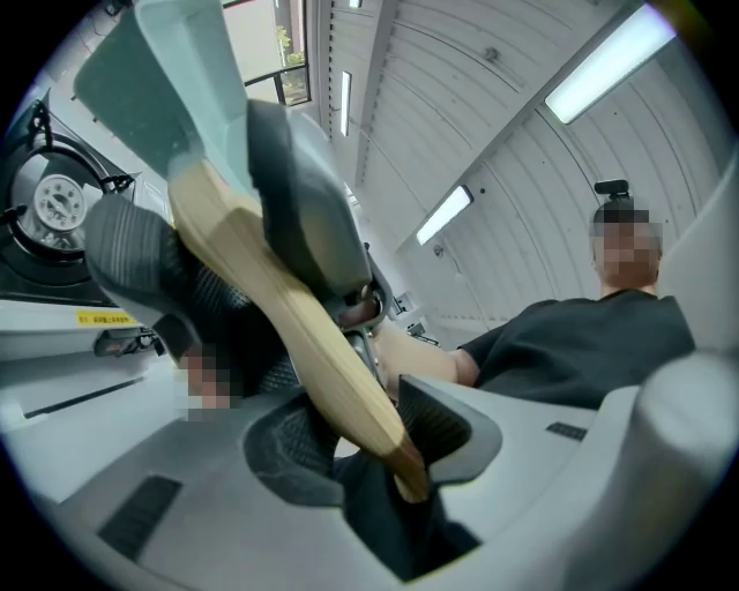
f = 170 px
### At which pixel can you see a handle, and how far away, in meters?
column 301, row 335, 0.06 m

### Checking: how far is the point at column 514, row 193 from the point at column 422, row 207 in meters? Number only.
1.35

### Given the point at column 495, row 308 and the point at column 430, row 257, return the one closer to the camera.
point at column 495, row 308

